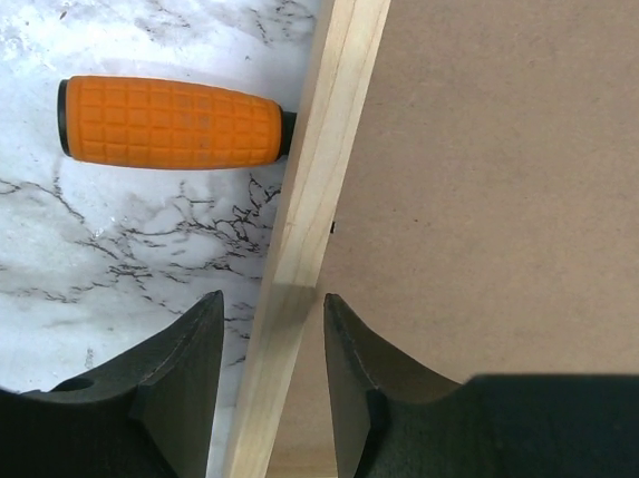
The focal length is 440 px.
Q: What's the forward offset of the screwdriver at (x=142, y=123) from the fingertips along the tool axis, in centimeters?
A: Only counting the approach direction, the screwdriver at (x=142, y=123) is forward of the fingertip plane by 2.4 centimeters.
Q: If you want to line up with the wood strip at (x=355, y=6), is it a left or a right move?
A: To reach the wood strip at (x=355, y=6), the hand has to go right.
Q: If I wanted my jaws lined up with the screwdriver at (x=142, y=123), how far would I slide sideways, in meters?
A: Relative to the jaws, the side-to-side position of the screwdriver at (x=142, y=123) is 0.036 meters to the left.
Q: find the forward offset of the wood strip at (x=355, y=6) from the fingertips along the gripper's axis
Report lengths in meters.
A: Measured along the approach axis, the fingertips are short of the wood strip at (x=355, y=6) by 0.043 meters.
